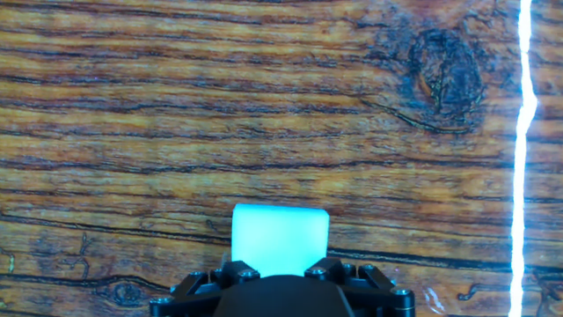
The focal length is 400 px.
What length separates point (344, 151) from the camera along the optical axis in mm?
315

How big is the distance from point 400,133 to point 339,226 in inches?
3.49

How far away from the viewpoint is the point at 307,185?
1.032ft

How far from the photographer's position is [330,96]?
0.31 metres

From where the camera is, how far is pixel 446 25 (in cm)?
31.4

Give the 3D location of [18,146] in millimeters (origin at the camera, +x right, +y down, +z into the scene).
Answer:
(-206, -14, 307)

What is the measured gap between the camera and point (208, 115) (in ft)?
1.02

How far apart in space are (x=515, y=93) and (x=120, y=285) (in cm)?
34.6

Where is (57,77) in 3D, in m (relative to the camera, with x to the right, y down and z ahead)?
(-0.175, -0.067, 0.307)

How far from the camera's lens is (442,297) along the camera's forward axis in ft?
1.05

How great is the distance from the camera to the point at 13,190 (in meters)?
0.31

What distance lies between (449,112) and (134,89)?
0.812ft

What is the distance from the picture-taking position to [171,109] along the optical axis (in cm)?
31.0

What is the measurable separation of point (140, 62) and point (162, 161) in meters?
0.08

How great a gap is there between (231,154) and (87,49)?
13.6 cm

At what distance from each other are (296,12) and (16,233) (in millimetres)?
277

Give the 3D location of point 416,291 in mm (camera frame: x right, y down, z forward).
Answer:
(105, 101, 319)

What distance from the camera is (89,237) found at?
0.31 metres
